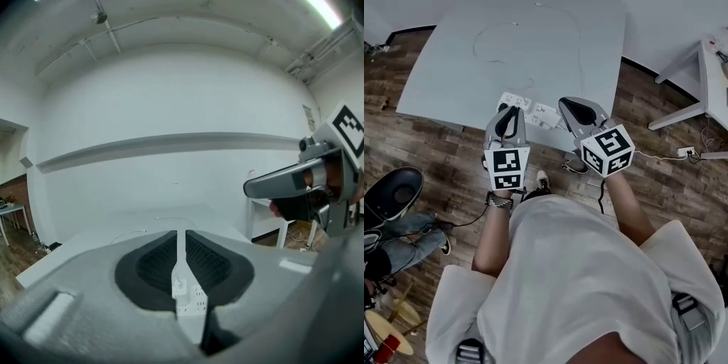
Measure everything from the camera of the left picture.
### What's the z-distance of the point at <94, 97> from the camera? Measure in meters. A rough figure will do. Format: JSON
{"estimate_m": 0.95}

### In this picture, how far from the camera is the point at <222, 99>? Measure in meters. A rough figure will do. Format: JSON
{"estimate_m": 1.00}

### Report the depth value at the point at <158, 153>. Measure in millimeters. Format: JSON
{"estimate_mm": 1162}

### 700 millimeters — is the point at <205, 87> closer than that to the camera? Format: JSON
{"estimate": false}

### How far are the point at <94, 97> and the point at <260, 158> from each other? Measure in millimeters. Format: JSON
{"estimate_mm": 2322}

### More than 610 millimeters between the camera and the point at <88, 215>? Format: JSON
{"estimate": true}

